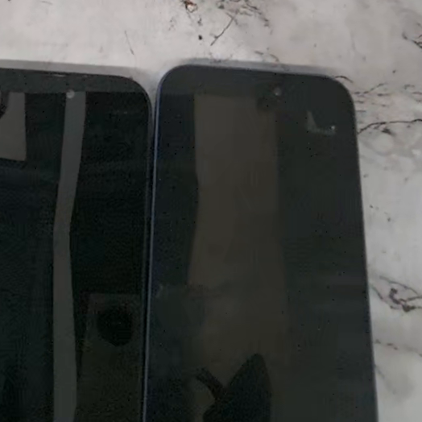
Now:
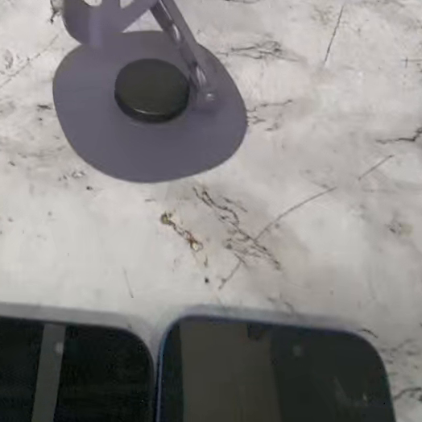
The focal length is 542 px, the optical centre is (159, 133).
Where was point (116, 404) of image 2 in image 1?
[121, 136]
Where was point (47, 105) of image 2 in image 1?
out of view
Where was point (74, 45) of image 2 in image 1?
out of view
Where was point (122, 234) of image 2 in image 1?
out of view
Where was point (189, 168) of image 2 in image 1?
out of view
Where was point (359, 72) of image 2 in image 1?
out of view
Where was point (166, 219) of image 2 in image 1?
out of view
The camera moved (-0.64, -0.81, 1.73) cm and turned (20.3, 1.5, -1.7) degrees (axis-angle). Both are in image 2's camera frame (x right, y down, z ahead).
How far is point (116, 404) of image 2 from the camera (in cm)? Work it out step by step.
Match in image 1: (121, 136)
Lens distortion: small, but non-square pixels can throw off triangulation
Depth ≈ 15.2 cm
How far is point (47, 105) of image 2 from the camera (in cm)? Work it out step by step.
Match in image 1: out of view, so can't triangulate
Depth ≈ 22.8 cm
